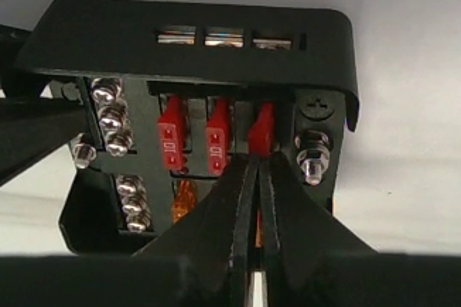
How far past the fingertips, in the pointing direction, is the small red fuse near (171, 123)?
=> 0.6 cm
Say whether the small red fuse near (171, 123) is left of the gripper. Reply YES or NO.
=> YES
